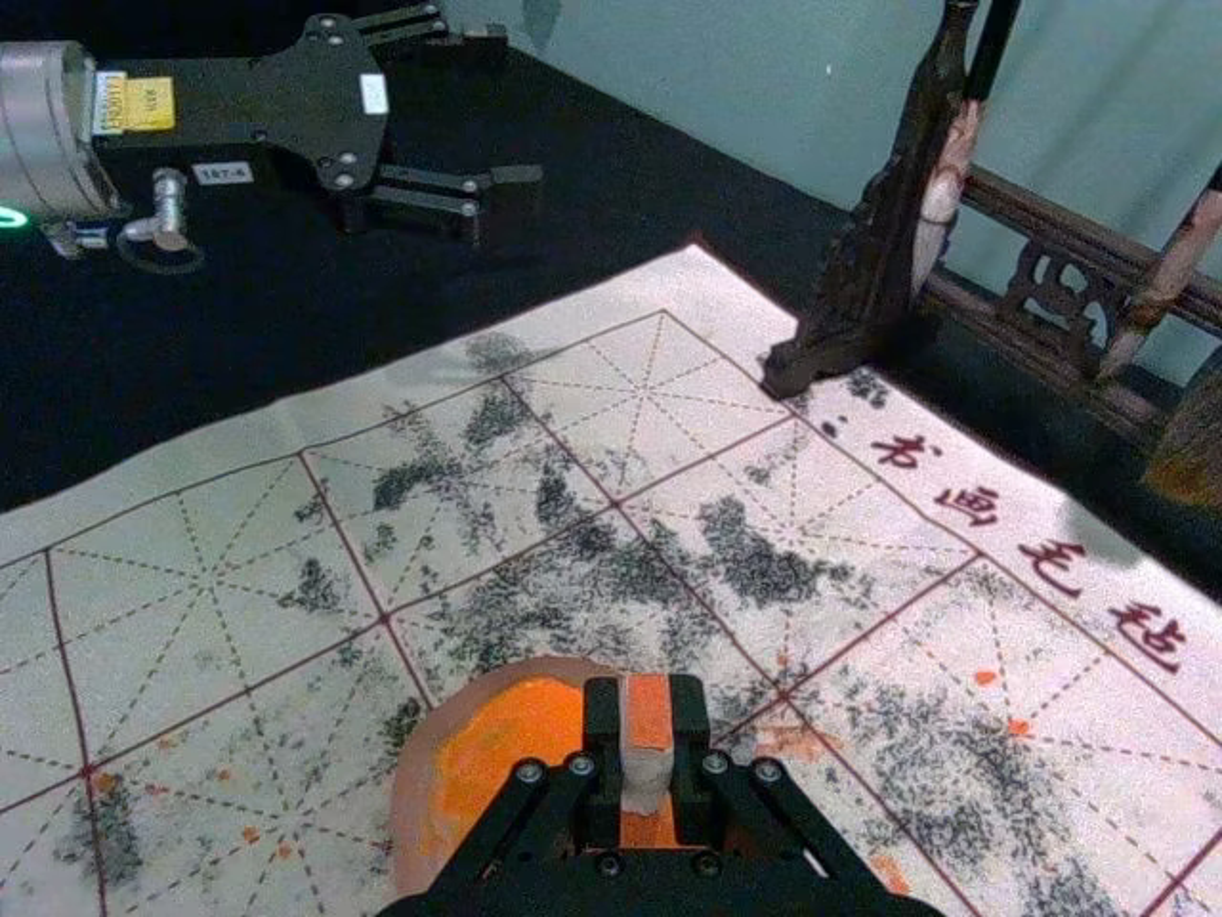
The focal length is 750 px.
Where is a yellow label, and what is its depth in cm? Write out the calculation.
Position in the image: (149, 96)
Opposite edges: (125, 104), (172, 104)
Apparent size = 172 - 125 = 47 px
Real size ≈ 1.5 cm
Depth = focal length × real size / apparent size = 750 × 1.5 / 47 = 23.9 cm
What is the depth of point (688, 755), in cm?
14.9
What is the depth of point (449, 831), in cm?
20.1
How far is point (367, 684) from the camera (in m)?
0.250
